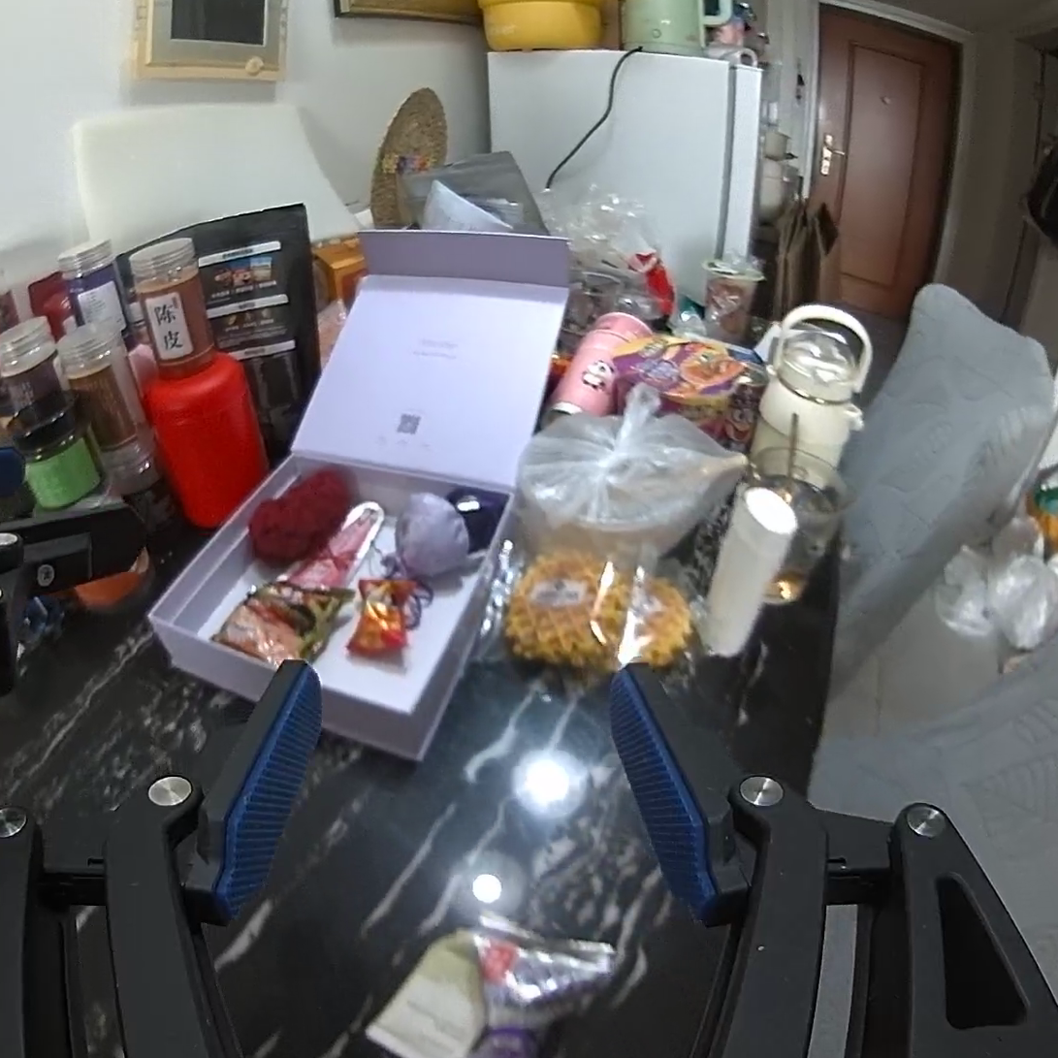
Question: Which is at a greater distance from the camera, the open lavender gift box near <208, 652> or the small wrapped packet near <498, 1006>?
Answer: Farther: the open lavender gift box

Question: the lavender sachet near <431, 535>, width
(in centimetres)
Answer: Around 5.8 centimetres, I'd say.

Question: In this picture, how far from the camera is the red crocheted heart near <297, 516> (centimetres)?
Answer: I'd say 48.1 centimetres.

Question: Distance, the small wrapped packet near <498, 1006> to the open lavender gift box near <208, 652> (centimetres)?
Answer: My estimate is 29.6 centimetres.

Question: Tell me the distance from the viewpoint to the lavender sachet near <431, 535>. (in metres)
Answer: Roughly 0.460 metres.

